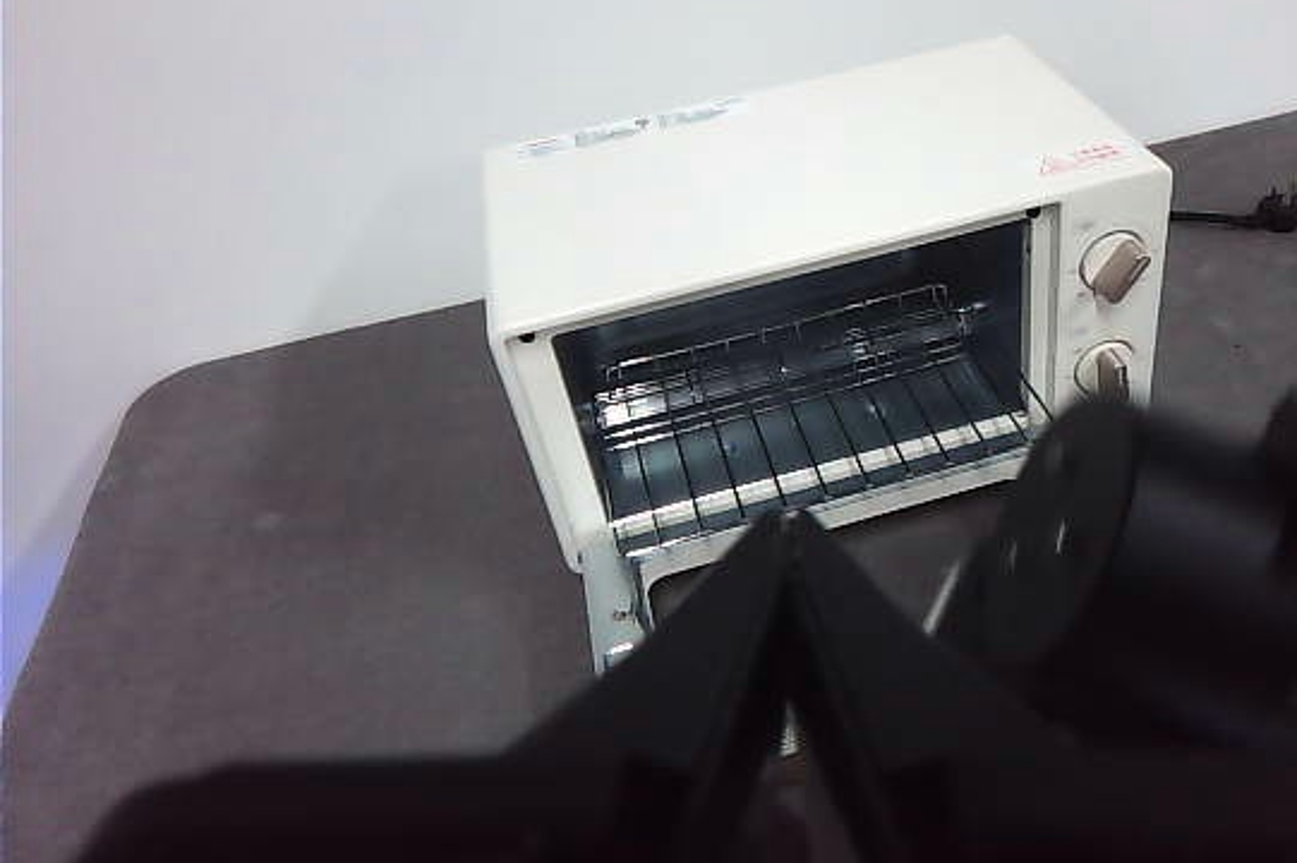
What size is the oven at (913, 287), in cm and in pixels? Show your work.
Real size ~ 36.0 cm
Endpoints: (517, 419), (1170, 203)
Size in pixels = sqrt((1170 - 517)**2 + (419 - 203)**2) = 688 px
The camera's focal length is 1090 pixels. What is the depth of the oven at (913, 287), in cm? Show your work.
Distance from the camera = focal length * real size / size in pixels = 1090 * 36.0 / 688 = 57.0 cm
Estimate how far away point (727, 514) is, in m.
0.633
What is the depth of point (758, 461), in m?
0.674
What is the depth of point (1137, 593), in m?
0.191
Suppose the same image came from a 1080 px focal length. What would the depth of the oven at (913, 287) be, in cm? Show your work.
Distance from the camera = focal length * real size / size in pixels = 1080 * 36.0 / 688 = 56.5 cm
